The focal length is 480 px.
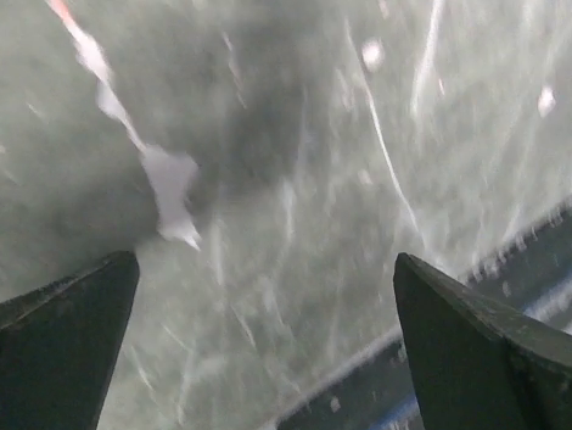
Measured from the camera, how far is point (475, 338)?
0.09 metres

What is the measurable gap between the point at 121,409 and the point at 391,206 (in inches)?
5.19

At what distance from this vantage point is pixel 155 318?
6.58 inches

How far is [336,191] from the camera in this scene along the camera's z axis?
18.2cm

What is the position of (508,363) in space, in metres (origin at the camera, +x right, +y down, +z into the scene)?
(0.038, 0.025, 0.081)

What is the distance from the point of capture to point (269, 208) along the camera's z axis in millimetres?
170

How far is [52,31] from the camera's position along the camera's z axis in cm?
11.5

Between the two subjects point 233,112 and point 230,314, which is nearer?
point 233,112

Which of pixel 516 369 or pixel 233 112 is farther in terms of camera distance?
pixel 233 112

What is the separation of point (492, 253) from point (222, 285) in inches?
6.02

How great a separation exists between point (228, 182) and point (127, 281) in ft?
0.15

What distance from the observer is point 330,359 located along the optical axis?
22.4cm

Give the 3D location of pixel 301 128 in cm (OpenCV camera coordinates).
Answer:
(0.5, -2.9, 16.2)

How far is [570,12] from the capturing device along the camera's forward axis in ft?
0.66

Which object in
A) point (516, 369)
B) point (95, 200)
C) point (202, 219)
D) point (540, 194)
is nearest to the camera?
point (516, 369)

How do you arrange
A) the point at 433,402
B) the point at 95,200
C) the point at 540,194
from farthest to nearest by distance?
the point at 540,194 > the point at 95,200 > the point at 433,402

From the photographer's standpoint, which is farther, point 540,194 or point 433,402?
point 540,194

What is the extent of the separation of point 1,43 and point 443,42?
144mm

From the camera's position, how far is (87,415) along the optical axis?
115mm

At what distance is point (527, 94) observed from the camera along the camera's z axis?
8.29 inches

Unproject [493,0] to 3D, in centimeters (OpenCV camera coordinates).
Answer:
(7.9, -8.1, 17.8)

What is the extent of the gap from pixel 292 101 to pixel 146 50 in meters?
0.05
